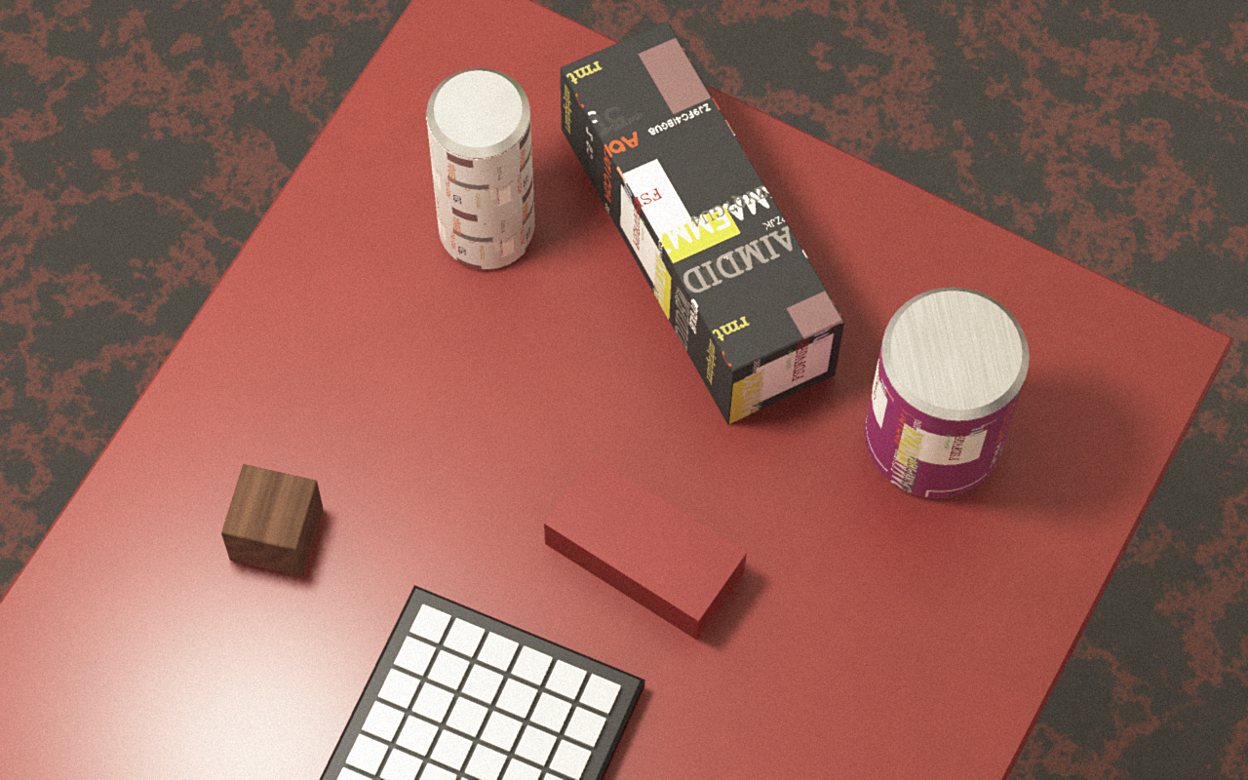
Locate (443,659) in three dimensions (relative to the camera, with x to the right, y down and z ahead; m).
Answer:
(-0.092, 0.138, 1.489)

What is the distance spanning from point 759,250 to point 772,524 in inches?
5.70

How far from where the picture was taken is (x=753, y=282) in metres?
1.52

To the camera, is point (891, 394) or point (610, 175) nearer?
point (891, 394)

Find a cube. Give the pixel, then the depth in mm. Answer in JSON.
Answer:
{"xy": [272, 520], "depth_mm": 1496}

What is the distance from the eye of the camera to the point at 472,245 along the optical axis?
157.1 cm

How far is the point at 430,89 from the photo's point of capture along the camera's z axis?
164.7cm

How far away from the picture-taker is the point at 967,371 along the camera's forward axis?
145.6 centimetres

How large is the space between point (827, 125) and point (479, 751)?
118.8 centimetres

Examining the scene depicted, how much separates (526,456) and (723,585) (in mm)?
136

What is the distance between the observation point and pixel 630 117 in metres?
1.56

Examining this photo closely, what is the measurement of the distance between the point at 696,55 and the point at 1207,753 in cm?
75.6

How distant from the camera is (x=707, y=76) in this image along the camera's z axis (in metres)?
2.57

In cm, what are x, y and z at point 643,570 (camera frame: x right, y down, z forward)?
(1.0, 9.3, 149.7)

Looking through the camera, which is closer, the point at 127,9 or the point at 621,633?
the point at 621,633

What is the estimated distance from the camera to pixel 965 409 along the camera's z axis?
4.750ft

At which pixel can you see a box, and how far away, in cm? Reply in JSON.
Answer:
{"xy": [699, 222], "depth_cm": 153.5}

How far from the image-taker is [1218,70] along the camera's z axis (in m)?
2.58

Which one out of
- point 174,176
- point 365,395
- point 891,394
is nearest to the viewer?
point 891,394
